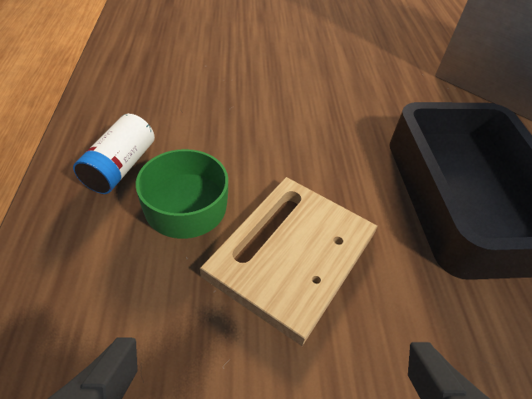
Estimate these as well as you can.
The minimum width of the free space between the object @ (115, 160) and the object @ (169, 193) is 1.5 cm.
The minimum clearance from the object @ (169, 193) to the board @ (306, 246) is 1.4 cm.
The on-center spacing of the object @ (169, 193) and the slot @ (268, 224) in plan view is 5.4 cm.
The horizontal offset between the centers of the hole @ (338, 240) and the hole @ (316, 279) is 3.0 cm.
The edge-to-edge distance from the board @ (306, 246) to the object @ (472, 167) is 3.2 cm.
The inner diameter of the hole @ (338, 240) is 0.6 cm.
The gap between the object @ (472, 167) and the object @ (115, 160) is 16.8 cm.
